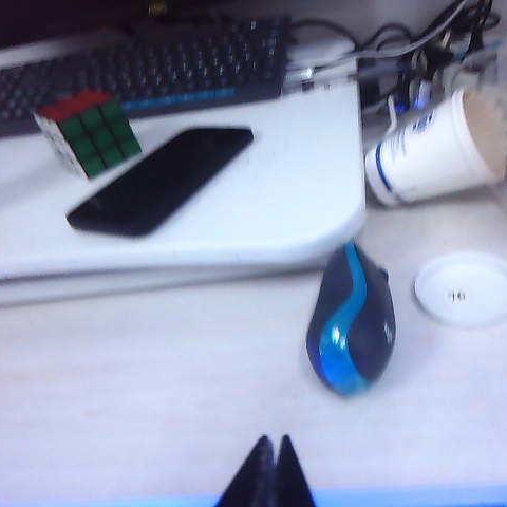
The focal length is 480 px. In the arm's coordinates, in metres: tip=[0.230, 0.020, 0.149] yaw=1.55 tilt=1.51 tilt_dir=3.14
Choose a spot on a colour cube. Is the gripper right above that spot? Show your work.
Colour cube: pixel (86, 133)
Going straight down, the gripper lands: below the image
Gap right in the image ≈ -0.217 m
Gap up in the image ≈ 0.343 m
Image right, in the arm's axes = (cos(yaw), sin(yaw)) = (cos(1.55), sin(1.55)) = (0.021, 1.000)
Image up, in the arm's axes = (-sin(yaw), cos(yaw)) = (-1.000, 0.021)
Move = gap right × image right + gap up × image up = -0.217 × (0.021, 1.000) + 0.343 × (-1.000, 0.021) = (-0.348, -0.210) m
Goal = tip + move = (0.230, 0.020) + (-0.348, -0.210) = (-0.118, -0.190) m
Distance to move = √((-0.348)² + (-0.210)²) = 0.406 m
Lined up (within 0.02 m)? 0.406 ≥ 0.02, so no
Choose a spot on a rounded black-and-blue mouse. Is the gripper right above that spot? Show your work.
Rounded black-and-blue mouse: pixel (351, 319)
Going straight down, the gripper lands: below the image
Gap right in the image ≈ 0.002 m
Gap up in the image ≈ 0.128 m
Image right, in the arm's axes = (cos(yaw), sin(yaw)) = (cos(1.55), sin(1.55)) = (0.021, 1.000)
Image up, in the arm's axes = (-sin(yaw), cos(yaw)) = (-1.000, 0.021)
Move = gap right × image right + gap up × image up = 0.002 × (0.021, 1.000) + 0.128 × (-1.000, 0.021) = (-0.128, 0.005) m
Goal = tip + move = (0.230, 0.020) + (-0.128, 0.005) = (0.102, 0.025) m
Distance to move = √((-0.128)² + 0.005²) = 0.128 m
Lined up (within 0.02 m)? 0.128 ≥ 0.02, so no
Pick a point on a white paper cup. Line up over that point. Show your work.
White paper cup: pixel (438, 148)
Going straight down, the gripper lands: below the image
Gap right in the image ≈ 0.073 m
Gap up in the image ≈ 0.271 m
Image right, in the arm's axes = (cos(yaw), sin(yaw)) = (cos(1.55), sin(1.55)) = (0.021, 1.000)
Image up, in the arm's axes = (-sin(yaw), cos(yaw)) = (-1.000, 0.021)
Move = gap right × image right + gap up × image up = 0.073 × (0.021, 1.000) + 0.271 × (-1.000, 0.021) = (-0.269, 0.079) m
Goal = tip + move = (0.230, 0.020) + (-0.269, 0.079) = (-0.039, 0.099) m
Distance to move = √((-0.269)² + 0.079²) = 0.280 m
Already lined up (within 0.02 m)? 0.280 ≥ 0.02, so no
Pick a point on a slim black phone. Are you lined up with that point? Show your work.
Slim black phone: pixel (161, 180)
Going straight down, the gripper lands: below the image
Gap right in the image ≈ -0.143 m
Gap up in the image ≈ 0.287 m
Image right, in the arm's axes = (cos(yaw), sin(yaw)) = (cos(1.55), sin(1.55)) = (0.021, 1.000)
Image up, in the arm's axes = (-sin(yaw), cos(yaw)) = (-1.000, 0.021)
Move = gap right × image right + gap up × image up = -0.143 × (0.021, 1.000) + 0.287 × (-1.000, 0.021) = (-0.290, -0.137) m
Goal = tip + move = (0.230, 0.020) + (-0.290, -0.137) = (-0.060, -0.117) m
Distance to move = √((-0.290)² + (-0.137)²) = 0.321 m
Lined up (within 0.02 m)? 0.321 ≥ 0.02, so no
